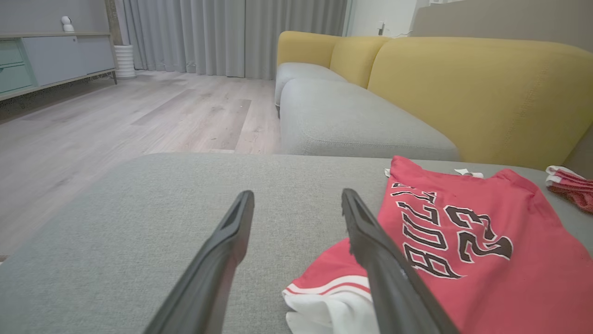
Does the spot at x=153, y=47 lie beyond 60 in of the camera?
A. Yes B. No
A
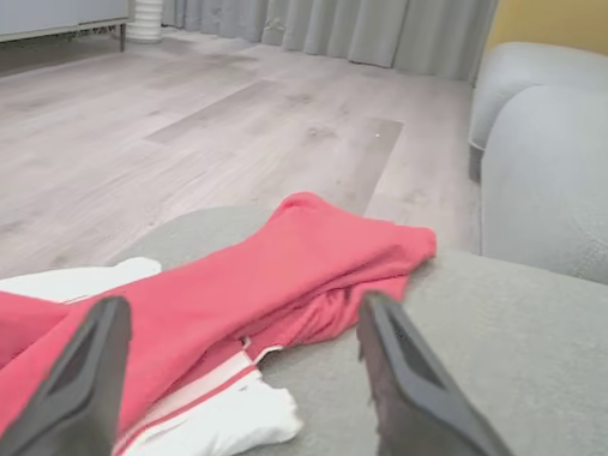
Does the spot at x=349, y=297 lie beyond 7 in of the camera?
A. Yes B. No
A
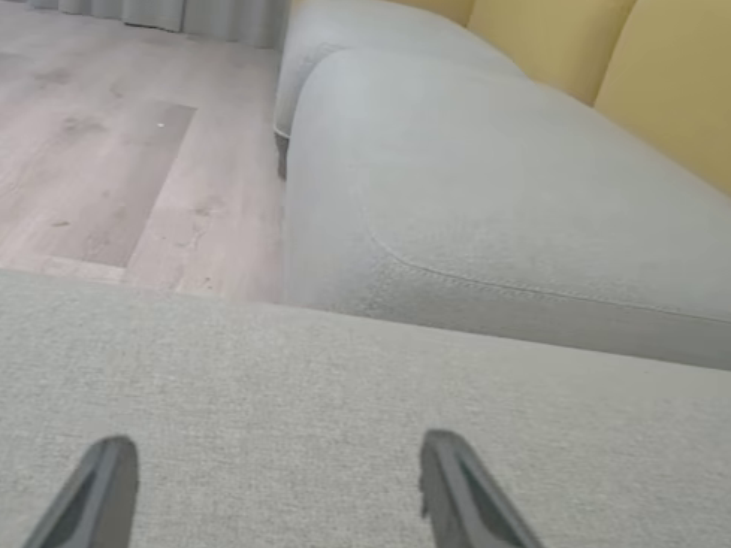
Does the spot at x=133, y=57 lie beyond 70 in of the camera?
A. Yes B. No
A
